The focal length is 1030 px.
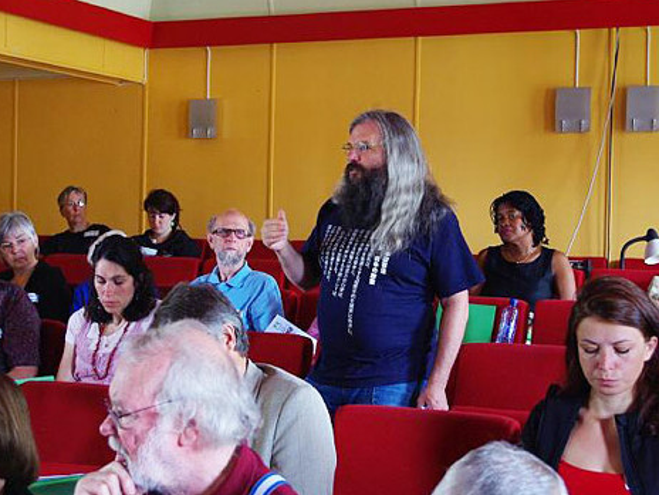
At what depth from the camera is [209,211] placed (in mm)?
9759

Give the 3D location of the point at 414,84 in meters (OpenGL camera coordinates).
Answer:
(0.73, 1.40, -8.91)

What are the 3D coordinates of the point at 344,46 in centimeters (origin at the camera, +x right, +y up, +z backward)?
(13, 178, -917)

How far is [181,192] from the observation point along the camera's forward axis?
991cm

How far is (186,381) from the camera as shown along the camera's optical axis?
5.77ft

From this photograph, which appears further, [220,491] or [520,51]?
[520,51]

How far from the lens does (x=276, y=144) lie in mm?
9499

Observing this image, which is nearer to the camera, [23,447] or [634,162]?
[23,447]

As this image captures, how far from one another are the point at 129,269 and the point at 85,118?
6.62m

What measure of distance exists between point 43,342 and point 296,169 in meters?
5.02

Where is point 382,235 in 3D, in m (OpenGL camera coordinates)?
(0.16, 0.04, -3.16)

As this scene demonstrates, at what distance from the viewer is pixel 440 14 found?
344 inches

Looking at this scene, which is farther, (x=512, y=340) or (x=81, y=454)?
(x=512, y=340)

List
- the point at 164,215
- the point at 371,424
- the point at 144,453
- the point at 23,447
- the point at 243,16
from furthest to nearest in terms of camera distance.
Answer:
1. the point at 243,16
2. the point at 164,215
3. the point at 371,424
4. the point at 23,447
5. the point at 144,453

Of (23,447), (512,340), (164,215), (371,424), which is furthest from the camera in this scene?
(164,215)

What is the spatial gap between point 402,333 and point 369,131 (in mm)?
635

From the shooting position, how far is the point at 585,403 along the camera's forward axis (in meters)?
2.64

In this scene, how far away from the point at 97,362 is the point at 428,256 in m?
1.53

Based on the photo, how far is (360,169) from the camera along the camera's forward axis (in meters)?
3.23

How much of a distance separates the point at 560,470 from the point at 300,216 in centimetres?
693

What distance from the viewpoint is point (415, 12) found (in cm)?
883

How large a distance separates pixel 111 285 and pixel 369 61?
18.0 ft

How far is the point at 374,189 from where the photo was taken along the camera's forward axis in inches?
126
